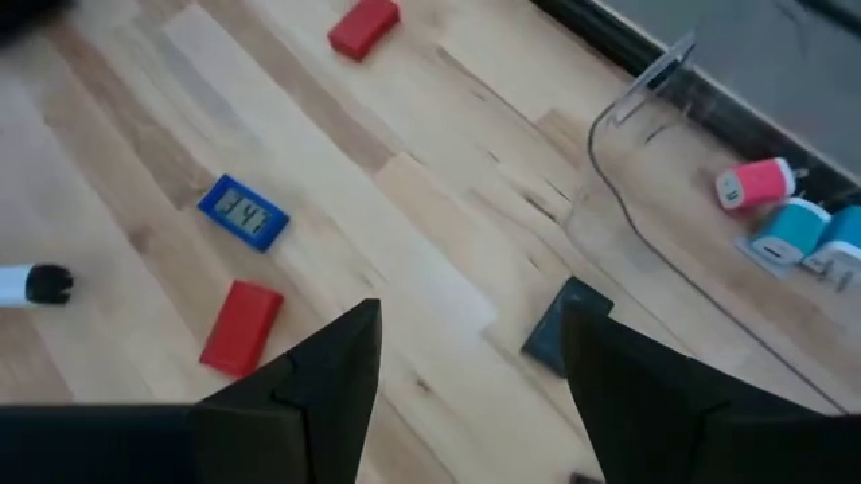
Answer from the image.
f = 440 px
The blue-and-white charger block located at (784, 242), left or right of the fingertips, and how much? Answer in a sentence. -> Taken left-right from the claw, the blue-and-white charger block located at (784, 242) is located 22.6 centimeters to the right.
The red block located at (252, 303) is to the right of the end effector, true? Reply YES or NO. -> NO
Forward gap along the gripper's pointing direction between gripper tips and the red block located at (252, 303)? Answer in a sentence. -> Projected onto the approach axis, the distance from the fingertips to the red block located at (252, 303) comes to 17.7 centimeters.
